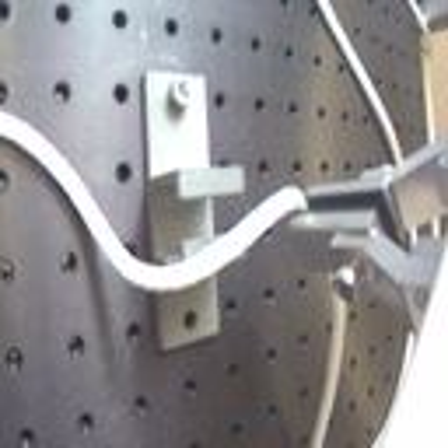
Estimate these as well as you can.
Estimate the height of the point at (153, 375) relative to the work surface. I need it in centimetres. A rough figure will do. Its height is 0 centimeters.
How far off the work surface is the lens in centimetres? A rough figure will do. It's 14 centimeters up.
